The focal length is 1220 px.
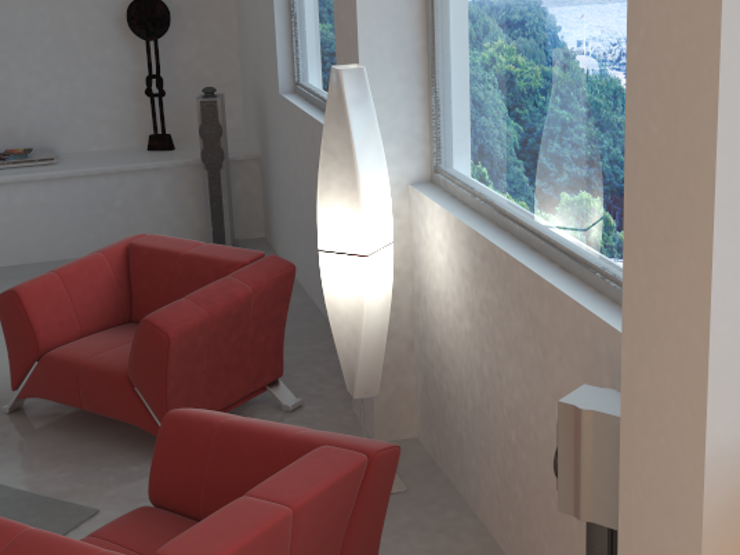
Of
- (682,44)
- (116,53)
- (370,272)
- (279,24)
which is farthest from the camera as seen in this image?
(116,53)

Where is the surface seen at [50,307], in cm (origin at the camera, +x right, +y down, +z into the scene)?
(-154, 14, 591)

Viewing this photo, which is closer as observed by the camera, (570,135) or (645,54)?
(645,54)

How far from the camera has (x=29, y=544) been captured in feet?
11.4

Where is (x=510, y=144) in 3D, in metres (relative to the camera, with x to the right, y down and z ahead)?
(0.51, -0.49, 4.46)

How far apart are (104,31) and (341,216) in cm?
479

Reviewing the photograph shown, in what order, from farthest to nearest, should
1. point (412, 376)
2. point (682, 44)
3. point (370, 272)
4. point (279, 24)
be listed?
point (279, 24), point (412, 376), point (370, 272), point (682, 44)

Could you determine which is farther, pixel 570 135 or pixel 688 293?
pixel 570 135

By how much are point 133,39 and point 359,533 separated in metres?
5.93

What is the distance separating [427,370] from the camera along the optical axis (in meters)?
5.38

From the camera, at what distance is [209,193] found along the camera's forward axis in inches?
337

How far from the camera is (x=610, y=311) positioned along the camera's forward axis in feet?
11.9

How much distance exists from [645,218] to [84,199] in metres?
6.42

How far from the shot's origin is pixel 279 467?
4.04 m

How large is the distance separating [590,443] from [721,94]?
112cm

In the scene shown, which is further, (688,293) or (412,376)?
(412,376)

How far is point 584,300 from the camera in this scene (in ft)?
12.3

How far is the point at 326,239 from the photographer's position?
488cm

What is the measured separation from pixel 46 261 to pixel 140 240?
2583 mm

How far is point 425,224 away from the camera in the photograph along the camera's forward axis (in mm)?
5146

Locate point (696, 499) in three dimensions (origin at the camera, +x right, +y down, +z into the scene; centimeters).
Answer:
(73, 49, 275)

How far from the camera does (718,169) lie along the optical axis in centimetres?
249

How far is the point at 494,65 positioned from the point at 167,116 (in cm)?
515
